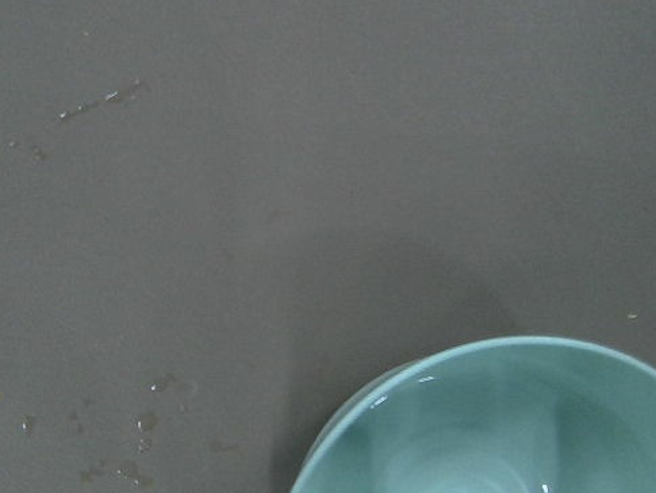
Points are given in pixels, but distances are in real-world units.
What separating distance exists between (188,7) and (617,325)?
16.2cm

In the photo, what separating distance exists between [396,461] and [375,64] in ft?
0.38

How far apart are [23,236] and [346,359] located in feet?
0.33

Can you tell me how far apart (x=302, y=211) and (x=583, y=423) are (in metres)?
0.10

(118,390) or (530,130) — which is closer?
(118,390)

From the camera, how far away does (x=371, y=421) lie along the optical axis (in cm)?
17.9

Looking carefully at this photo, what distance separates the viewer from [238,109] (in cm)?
18.2

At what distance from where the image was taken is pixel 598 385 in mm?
175

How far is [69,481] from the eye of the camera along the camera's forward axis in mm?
174

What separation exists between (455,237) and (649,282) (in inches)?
2.55

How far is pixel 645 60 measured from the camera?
0.20m

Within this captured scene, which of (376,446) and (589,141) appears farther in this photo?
(589,141)

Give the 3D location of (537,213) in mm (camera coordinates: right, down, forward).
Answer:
(64, -10, 197)

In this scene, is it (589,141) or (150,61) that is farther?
(589,141)

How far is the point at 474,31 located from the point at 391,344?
98mm

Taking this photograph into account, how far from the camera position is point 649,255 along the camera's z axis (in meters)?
0.20

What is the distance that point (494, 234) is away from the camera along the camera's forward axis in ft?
0.64

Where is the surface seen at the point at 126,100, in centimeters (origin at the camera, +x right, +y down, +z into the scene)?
(-5.8, -4.2, 17.7)

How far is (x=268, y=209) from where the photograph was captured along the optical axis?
0.603ft

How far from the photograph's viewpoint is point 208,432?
0.592 ft

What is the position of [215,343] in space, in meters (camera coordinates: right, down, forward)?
(-0.033, 0.028, 0.181)
